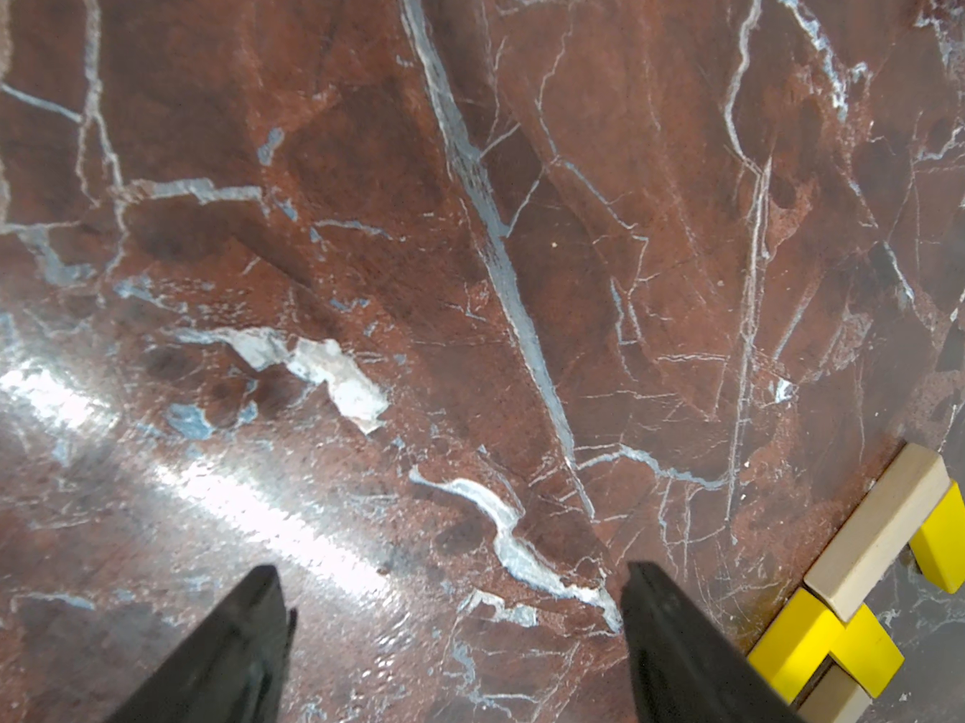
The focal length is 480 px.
(1) how wide would u say the tan block at [905, 495] is
Roughly is fine.
Solution: 0.03 m
(2) Estimate, in the real 3D scene, the distance from the tan block at [905, 495] to the yellow block at [804, 630].
A) 0.17 m
B) 0.04 m
C) 0.08 m
Solution: C) 0.08 m
(3) Measure the tan block at [905, 495] for me, longest side.
A) 0.06 m
B) 0.13 m
C) 0.09 m
Solution: C) 0.09 m
